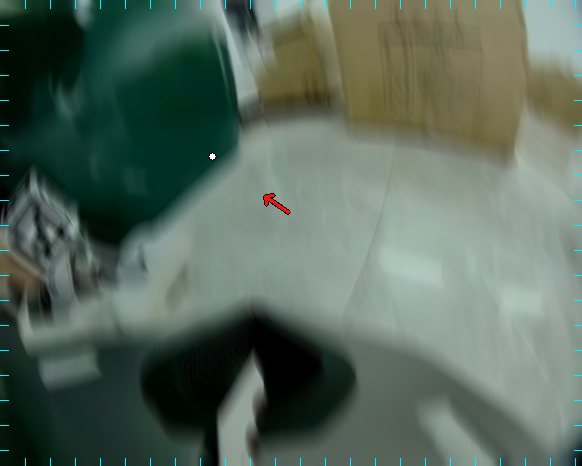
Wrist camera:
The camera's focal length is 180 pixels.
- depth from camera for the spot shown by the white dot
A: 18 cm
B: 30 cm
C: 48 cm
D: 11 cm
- C
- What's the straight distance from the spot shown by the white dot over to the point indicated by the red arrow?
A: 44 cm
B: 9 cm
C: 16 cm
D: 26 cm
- D
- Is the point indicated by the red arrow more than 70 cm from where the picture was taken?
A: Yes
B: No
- B
